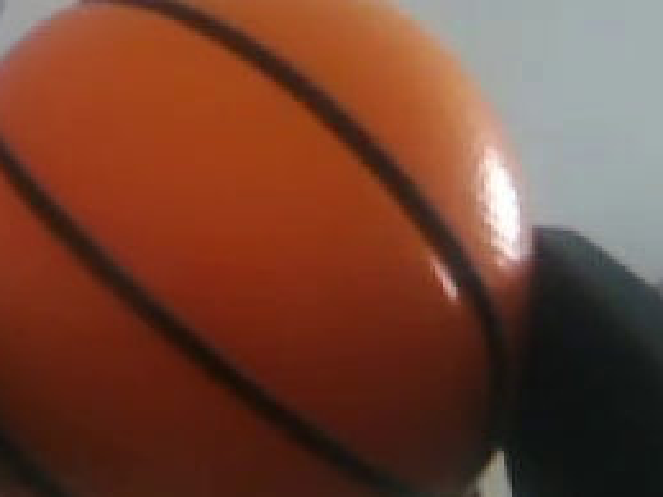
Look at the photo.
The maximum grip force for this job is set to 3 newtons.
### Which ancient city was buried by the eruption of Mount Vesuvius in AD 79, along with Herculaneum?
Pompeii was buried by that eruption.

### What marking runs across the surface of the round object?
Dark curved lines

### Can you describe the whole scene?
A glossy orange ball with black lines fills most of the view and is cut off at the left. A dark, angular object sits against its right side. The background is plain pale grey, and the image is somewhat blurry.

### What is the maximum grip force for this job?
The maximum grip force is 3 newtons.

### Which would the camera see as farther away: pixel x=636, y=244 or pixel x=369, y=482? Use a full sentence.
From the camera's viewpoint, the farther of pixel x=636, y=244 and pixel x=369, y=482 is pixel x=636, y=244.

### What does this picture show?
It shows a close-up of a shiny orange ball that looks like a basketball, next to a dark object against a pale grey background.

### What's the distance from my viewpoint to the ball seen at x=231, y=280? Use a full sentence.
Looking through the camera, the ball seen at x=231, y=280 is about 0.101m away.

